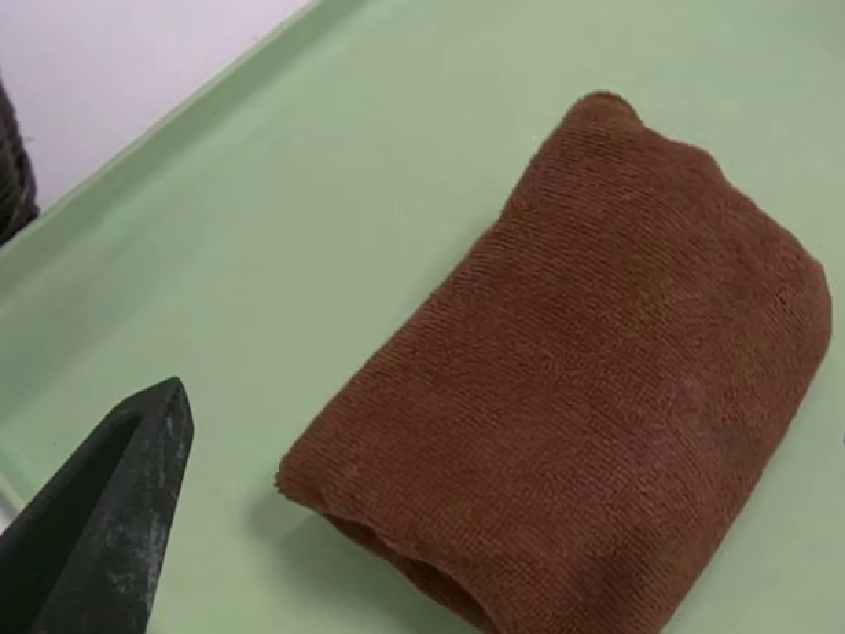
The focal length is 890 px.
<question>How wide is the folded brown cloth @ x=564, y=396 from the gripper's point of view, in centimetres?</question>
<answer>Something like 11.8 centimetres.</answer>
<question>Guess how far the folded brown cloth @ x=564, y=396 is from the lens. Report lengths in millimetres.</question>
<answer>Estimated at 178 millimetres.</answer>
